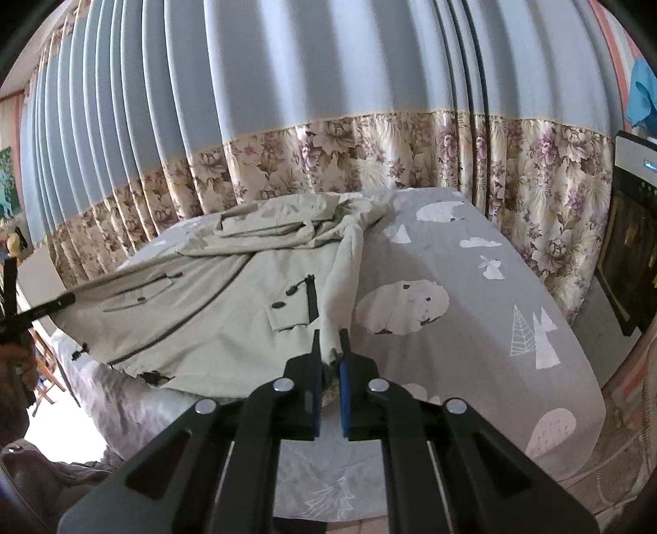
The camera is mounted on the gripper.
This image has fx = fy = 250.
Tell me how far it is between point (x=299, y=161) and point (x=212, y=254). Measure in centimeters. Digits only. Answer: 49.9
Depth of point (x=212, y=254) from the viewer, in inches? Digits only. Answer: 18.3
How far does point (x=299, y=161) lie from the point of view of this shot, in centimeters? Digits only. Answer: 80.5
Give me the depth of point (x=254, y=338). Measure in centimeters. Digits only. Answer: 25.8
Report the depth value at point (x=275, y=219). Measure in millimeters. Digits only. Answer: 500
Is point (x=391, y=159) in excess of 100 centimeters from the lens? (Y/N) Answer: N
